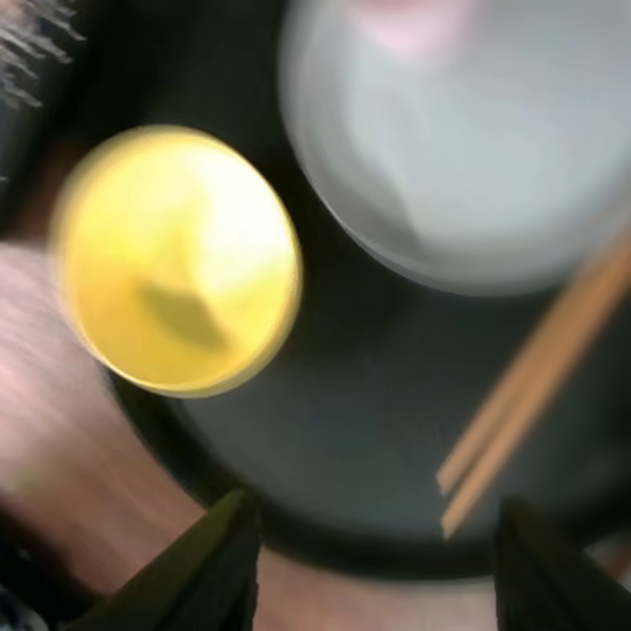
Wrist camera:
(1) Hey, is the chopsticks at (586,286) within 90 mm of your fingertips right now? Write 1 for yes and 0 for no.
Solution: 0
